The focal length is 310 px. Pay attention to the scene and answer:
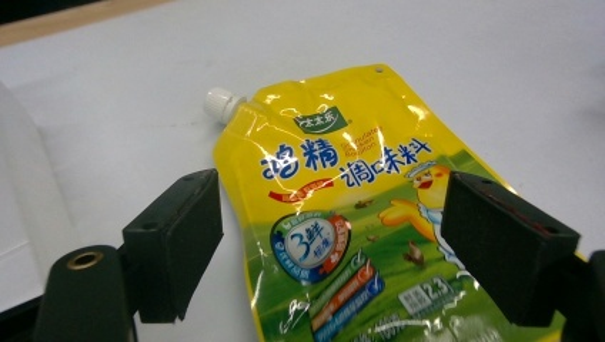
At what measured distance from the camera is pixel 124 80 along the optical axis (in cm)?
24.3

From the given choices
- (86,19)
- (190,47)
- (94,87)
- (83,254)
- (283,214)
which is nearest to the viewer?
(83,254)

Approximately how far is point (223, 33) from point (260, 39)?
36mm

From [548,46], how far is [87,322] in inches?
14.06

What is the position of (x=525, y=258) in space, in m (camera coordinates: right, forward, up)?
(0.048, 0.067, -0.019)

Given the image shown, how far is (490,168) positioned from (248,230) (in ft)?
0.460

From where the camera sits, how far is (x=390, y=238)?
13.6cm

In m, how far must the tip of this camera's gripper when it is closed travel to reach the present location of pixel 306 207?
0.059

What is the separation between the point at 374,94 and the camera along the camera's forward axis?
0.721 feet

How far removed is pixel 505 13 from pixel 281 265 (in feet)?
1.076

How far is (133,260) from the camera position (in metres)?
0.065

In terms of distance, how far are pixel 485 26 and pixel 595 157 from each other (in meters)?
0.157

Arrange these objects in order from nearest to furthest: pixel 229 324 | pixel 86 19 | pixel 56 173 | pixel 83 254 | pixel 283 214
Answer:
pixel 83 254, pixel 229 324, pixel 283 214, pixel 56 173, pixel 86 19

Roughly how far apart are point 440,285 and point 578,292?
0.186ft

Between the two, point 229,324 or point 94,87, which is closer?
point 229,324

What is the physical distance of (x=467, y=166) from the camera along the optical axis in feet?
0.584

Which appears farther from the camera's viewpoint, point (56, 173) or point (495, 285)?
point (56, 173)

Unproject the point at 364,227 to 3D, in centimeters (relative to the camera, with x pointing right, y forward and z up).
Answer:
(2.9, 14.6, -2.6)

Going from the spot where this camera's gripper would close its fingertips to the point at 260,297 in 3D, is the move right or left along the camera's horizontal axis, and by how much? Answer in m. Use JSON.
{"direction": "left", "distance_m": 0.028}

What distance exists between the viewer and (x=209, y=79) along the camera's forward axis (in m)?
0.244

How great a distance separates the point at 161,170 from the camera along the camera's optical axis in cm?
19.2

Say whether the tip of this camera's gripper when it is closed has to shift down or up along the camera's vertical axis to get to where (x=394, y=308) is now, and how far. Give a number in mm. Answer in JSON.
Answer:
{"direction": "down", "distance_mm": 43}

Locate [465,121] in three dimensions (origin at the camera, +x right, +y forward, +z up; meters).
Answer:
(0.114, 0.215, 0.035)

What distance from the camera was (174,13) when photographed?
0.998 feet

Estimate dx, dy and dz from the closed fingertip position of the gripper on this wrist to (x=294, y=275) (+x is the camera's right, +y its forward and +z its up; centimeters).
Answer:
(-1.3, 2.7, -4.0)

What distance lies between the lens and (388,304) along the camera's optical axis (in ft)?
0.375

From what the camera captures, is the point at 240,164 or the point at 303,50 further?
the point at 303,50
